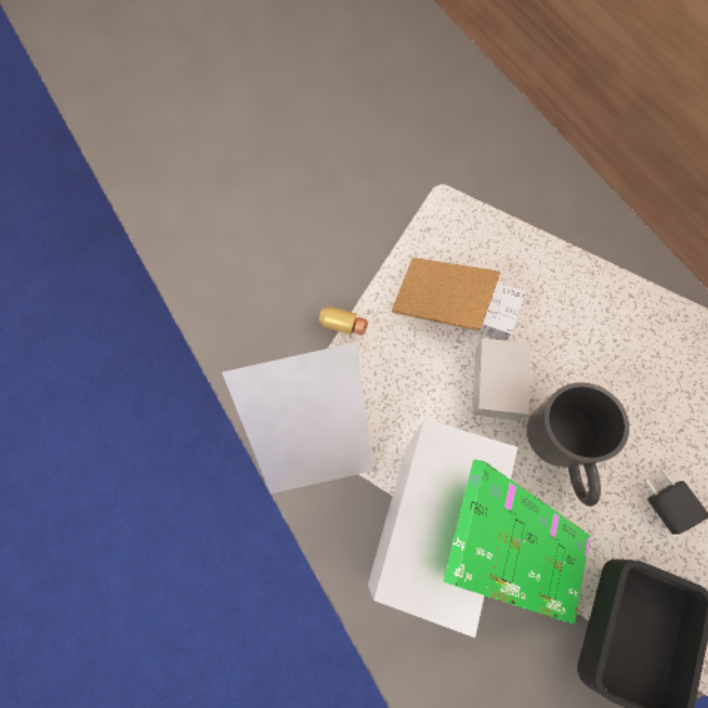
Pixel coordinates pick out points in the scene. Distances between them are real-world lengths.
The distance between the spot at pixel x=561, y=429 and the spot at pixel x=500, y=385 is 0.076 m.
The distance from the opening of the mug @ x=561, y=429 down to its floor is 0.058 m.
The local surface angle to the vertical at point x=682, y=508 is 90°.
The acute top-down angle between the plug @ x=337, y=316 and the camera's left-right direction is 17°.
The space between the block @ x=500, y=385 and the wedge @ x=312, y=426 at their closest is 0.111 m.
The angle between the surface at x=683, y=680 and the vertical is 0°.
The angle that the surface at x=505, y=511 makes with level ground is 53°.
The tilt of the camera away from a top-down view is 18°.
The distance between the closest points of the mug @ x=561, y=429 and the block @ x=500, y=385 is 0.006 m.
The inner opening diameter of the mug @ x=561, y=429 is 0.064 m.
